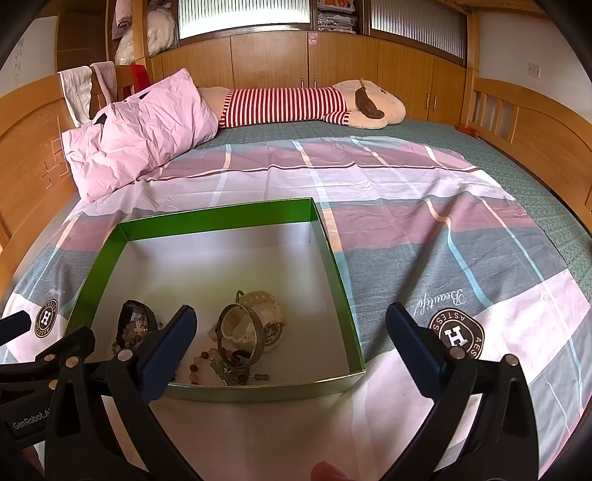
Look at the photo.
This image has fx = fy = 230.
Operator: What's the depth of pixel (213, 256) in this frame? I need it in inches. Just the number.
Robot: 12.0
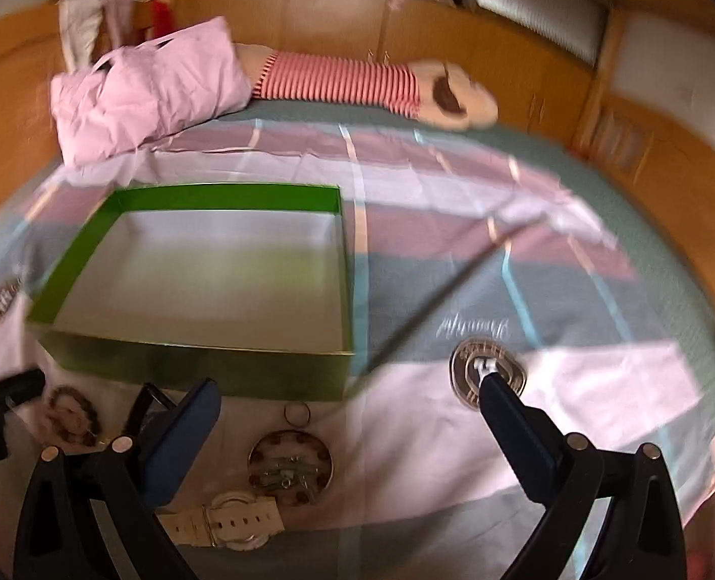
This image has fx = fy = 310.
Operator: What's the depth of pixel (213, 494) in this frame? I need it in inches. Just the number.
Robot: 6.6
